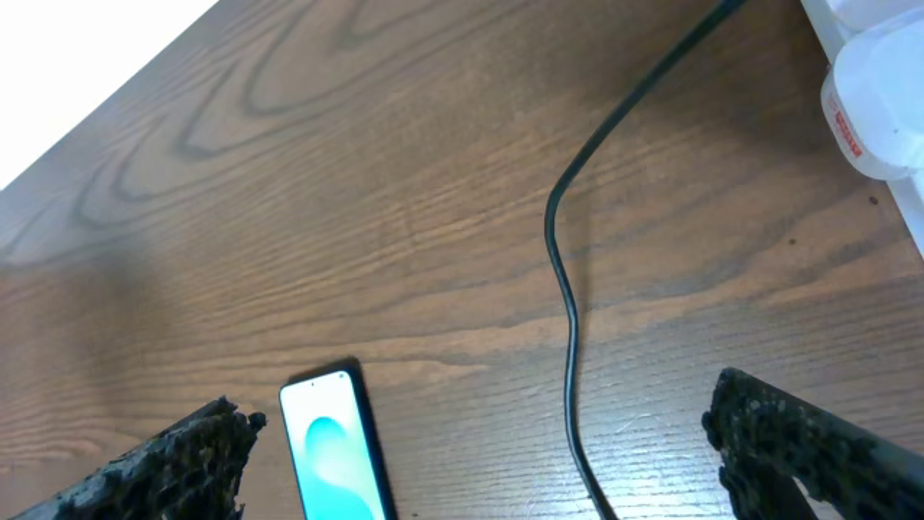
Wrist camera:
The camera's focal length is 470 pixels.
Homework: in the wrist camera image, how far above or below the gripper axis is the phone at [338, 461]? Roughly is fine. down: 185mm
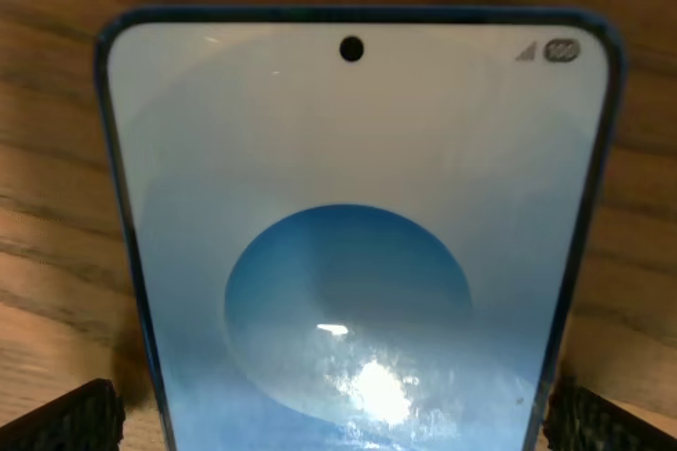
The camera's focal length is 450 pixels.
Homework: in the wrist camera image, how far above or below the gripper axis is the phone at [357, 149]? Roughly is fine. up: 55mm
